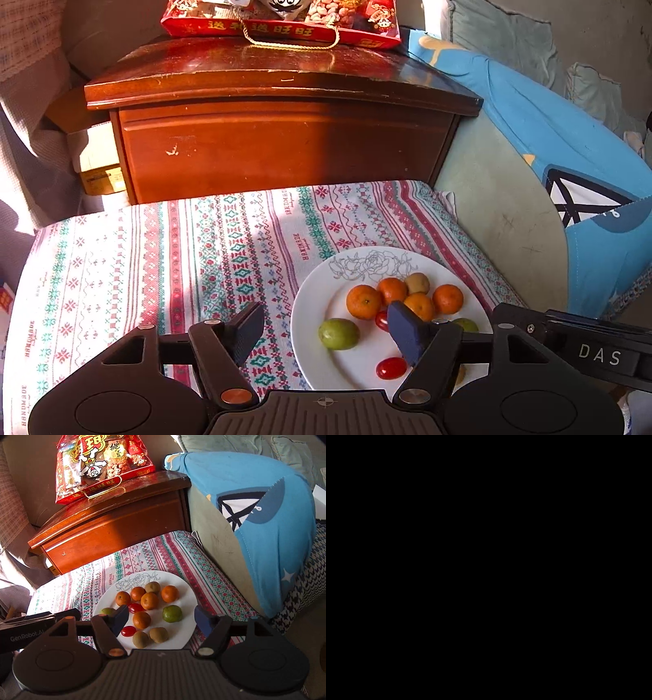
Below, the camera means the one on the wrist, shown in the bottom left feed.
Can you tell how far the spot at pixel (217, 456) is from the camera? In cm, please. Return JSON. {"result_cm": 18.2}
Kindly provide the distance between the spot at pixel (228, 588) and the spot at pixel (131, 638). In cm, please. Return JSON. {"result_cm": 19.5}
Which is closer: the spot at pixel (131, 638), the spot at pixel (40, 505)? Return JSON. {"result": "spot at pixel (131, 638)"}
